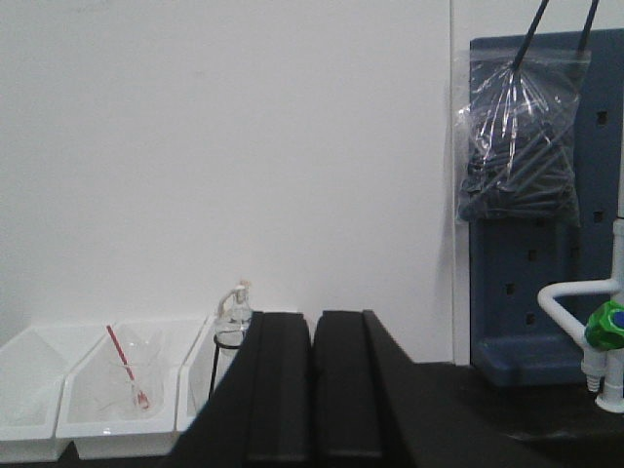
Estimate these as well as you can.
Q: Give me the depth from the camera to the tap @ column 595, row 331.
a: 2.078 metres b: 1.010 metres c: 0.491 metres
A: c
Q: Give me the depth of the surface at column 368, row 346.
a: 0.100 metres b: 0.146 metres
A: a
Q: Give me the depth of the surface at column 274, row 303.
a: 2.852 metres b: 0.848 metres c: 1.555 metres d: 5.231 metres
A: b
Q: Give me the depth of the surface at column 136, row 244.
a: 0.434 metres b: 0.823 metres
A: b
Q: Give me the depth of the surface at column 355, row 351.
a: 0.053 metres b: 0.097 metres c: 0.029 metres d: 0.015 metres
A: b
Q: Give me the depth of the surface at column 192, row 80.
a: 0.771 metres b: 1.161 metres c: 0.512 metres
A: a
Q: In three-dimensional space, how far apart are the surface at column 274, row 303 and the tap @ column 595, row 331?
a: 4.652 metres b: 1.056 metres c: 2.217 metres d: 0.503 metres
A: d
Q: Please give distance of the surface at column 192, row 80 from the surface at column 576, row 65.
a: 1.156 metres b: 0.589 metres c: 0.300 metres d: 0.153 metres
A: b
